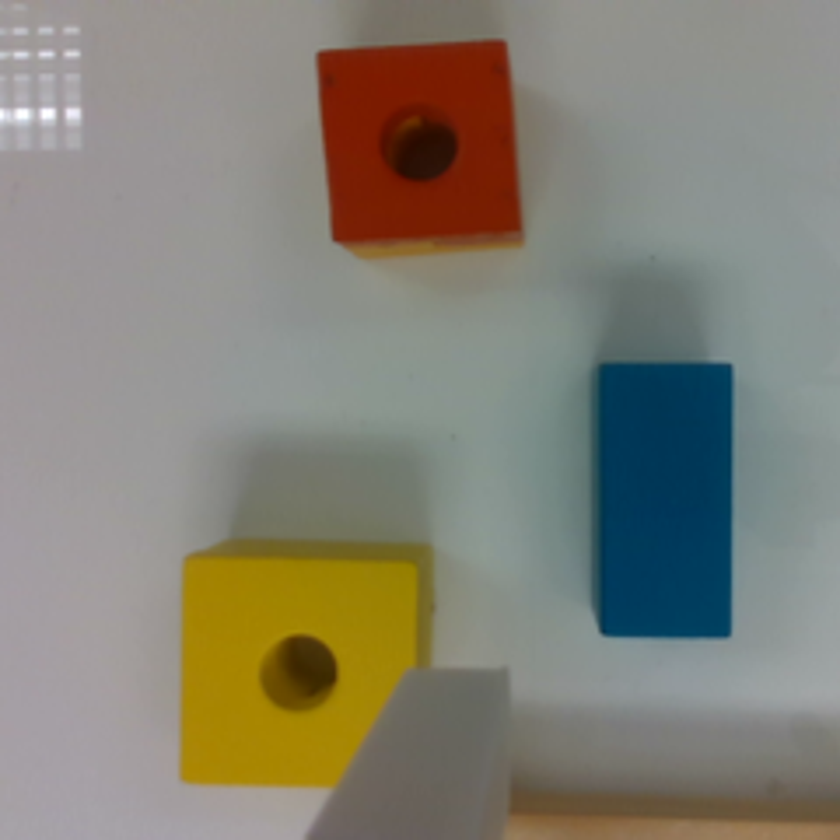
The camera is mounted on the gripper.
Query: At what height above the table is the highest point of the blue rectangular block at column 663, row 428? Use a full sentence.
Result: Measured up from the table, the highest point of the blue rectangular block at column 663, row 428 is at 1.1 inches.
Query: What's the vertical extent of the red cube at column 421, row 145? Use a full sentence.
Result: In this pose, the height of the red cube at column 421, row 145 is 1.2 inches.
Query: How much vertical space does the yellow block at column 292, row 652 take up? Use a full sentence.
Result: The yellow block at column 292, row 652 stands 1.2 inches high.
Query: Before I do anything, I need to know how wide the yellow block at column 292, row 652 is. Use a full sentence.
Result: The true width of the yellow block at column 292, row 652 is 2.0 inches.
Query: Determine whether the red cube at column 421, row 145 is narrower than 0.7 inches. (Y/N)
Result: N
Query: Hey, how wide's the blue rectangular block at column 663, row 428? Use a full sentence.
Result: A gripper closing on the blue rectangular block at column 663, row 428 needs an opening of about 1.1 inches.
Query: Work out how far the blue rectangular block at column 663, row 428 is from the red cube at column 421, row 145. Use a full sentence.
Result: The blue rectangular block at column 663, row 428 and the red cube at column 421, row 145 sit about 3.3 inches from each other.
